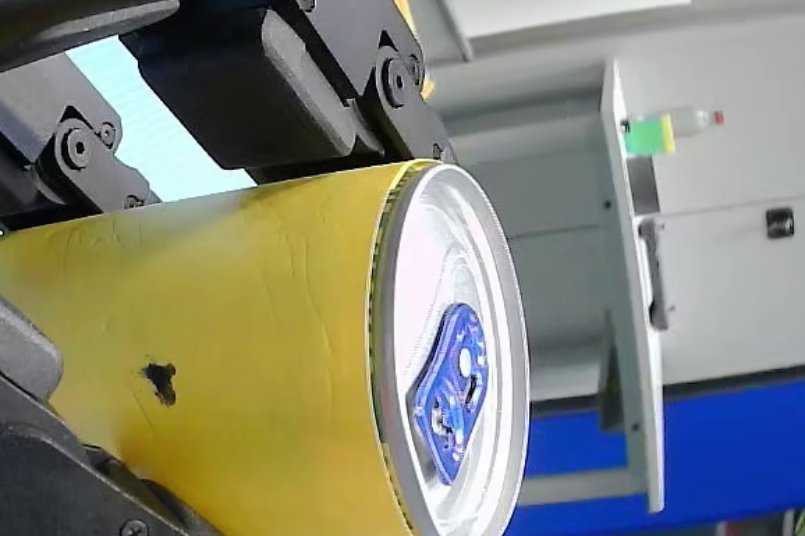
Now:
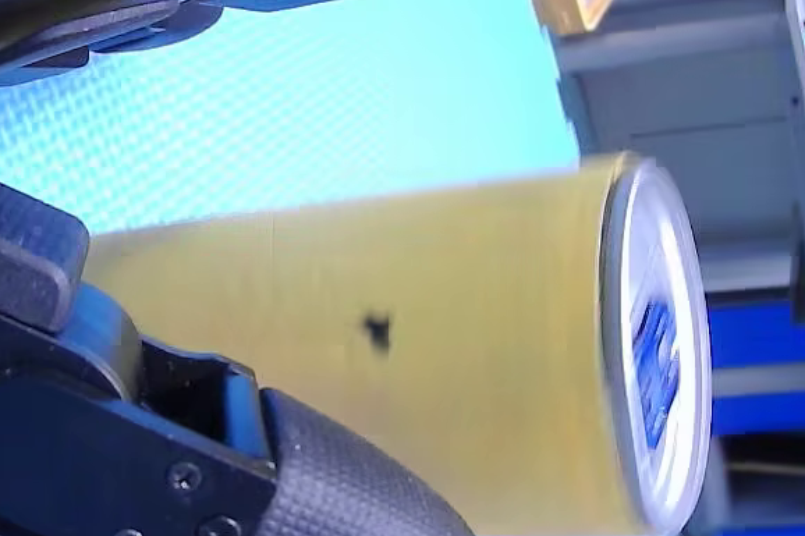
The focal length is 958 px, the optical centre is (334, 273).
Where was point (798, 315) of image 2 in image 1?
[606, 422]
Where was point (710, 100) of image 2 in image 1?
[519, 208]
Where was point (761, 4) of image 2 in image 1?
[579, 107]
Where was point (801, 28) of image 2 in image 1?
[617, 128]
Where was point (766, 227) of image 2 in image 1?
[576, 335]
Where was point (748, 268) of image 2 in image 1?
[556, 376]
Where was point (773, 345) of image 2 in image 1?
[583, 452]
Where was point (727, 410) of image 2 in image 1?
[535, 516]
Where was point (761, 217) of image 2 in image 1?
[570, 325]
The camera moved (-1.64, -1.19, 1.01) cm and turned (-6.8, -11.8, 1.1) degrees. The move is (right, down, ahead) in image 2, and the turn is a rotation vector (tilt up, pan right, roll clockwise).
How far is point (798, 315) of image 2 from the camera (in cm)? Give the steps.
Match in image 1: (606, 422)
Lens distortion: too large to triangulate
Estimated depth ≈ 166.9 cm
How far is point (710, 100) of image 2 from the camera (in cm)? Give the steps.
Match in image 1: (519, 208)
Lens distortion: too large to triangulate
Estimated depth ≈ 211.0 cm
